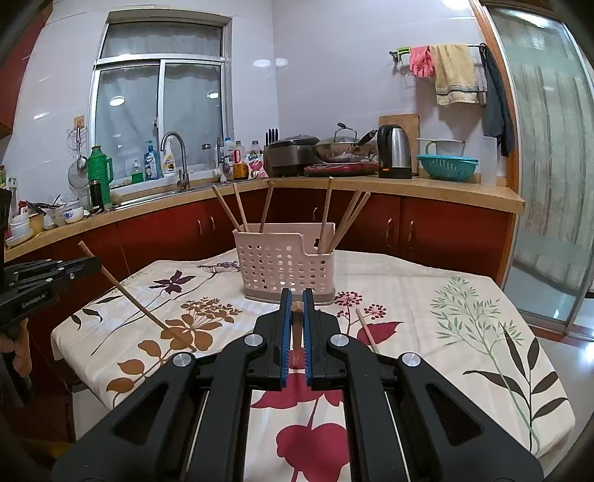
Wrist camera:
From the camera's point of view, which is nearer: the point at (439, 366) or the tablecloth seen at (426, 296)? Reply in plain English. Should be the point at (439, 366).
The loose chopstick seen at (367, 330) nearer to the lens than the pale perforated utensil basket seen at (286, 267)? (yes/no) yes
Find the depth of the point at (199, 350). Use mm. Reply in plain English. The point at (199, 350) sits about 315 mm away.
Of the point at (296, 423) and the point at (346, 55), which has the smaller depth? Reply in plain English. Looks like the point at (296, 423).
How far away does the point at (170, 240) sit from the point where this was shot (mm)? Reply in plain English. Depth: 886 mm.
